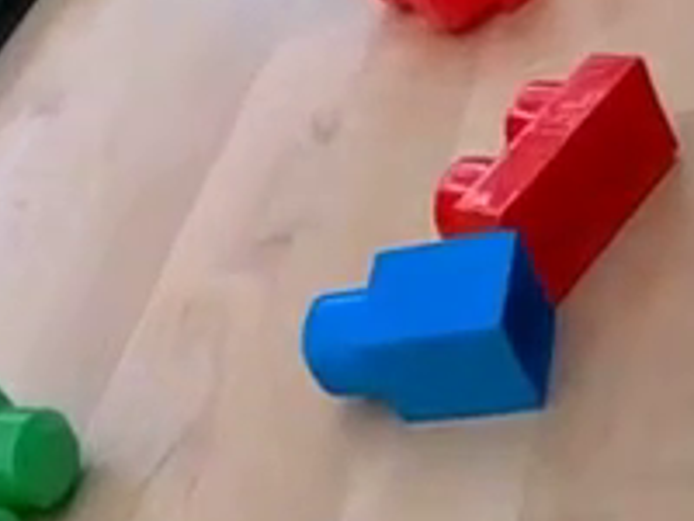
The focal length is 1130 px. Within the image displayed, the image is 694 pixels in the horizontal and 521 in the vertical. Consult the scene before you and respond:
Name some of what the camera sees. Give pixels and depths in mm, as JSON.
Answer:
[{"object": "blue block", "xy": [438, 328], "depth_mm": 259}]

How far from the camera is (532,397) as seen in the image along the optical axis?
0.268 metres

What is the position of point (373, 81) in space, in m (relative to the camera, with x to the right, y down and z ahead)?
(0.011, -0.061, 0.407)

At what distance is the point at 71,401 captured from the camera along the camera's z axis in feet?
1.162

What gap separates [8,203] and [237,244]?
123mm

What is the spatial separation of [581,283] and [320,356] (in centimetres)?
7.1

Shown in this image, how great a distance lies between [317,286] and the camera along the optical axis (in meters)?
0.341

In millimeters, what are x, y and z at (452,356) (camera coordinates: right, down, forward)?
(25, 22, 263)

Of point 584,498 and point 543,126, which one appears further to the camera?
point 543,126

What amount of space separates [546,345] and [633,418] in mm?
31

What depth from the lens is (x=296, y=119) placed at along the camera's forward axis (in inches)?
16.21

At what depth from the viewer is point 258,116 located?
42.4cm

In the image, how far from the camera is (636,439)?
25.1cm

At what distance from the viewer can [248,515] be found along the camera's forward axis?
289 mm

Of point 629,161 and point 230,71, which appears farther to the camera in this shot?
point 230,71

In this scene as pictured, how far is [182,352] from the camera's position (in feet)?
1.139

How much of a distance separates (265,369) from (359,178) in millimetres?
77
